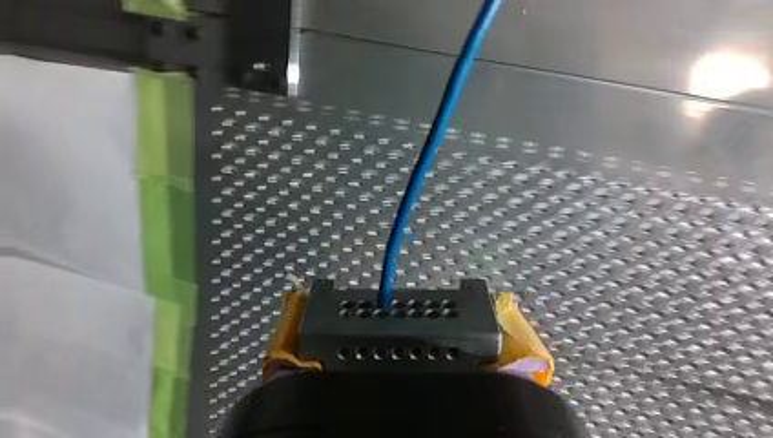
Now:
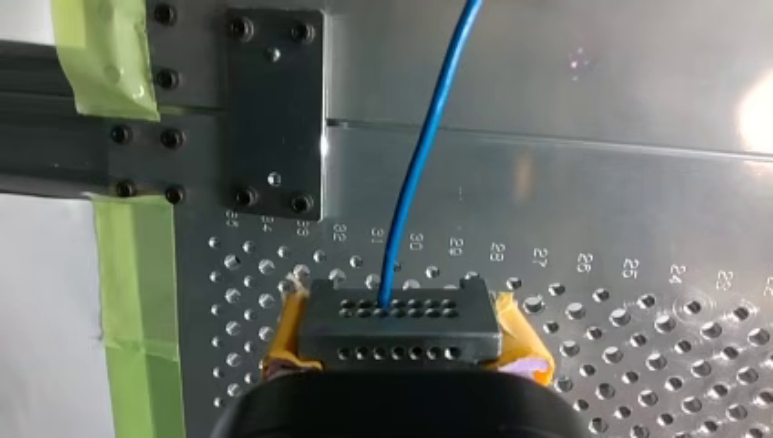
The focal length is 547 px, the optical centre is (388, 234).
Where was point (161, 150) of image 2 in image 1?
[185, 41]
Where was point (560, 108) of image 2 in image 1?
[441, 31]
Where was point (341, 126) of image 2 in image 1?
[306, 34]
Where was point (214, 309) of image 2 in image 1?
[217, 155]
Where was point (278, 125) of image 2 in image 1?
[266, 29]
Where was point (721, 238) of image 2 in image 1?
[529, 117]
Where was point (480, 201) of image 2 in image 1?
[392, 88]
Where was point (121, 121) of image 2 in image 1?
[157, 19]
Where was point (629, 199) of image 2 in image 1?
[479, 91]
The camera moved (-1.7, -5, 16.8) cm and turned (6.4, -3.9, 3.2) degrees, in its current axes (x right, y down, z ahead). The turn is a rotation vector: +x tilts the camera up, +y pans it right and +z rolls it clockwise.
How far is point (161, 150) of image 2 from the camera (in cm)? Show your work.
In image 1: (185, 41)
Lens distortion: small
Corrected for the turn = (185, 41) rotated by (-6.4, 3.9, -3.2) degrees = (224, 121)
Parallax in x = 224 - 161 = 63 px
Pixels from centre = 224 - 388 = -164 px
Depth = (focal length * move right - pixels from centre * move ahead) / parallax = (547 * (-1.7) - (-164) * 16.8) / 63 = (-929.9 - (-2755.2)) / 63 = 1825.3 / 63 = 29.0 cm
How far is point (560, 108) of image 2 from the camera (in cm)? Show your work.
In image 1: (441, 31)
Lens distortion: small
Corrected for the turn = (441, 31) rotated by (-6.4, 3.9, -3.2) degrees = (467, 93)
Parallax in x = 467 - 560 = -93 px
Pixels from centre = 467 - 388 = 79 px
Depth = (focal length * move right - pixels from centre * move ahead) / parallax = (547 * (-1.7) - 79 * 16.8) / (-93) = (-929.9 - 1327.2) / (-93) = -2257.1 / (-93) = 24.3 cm
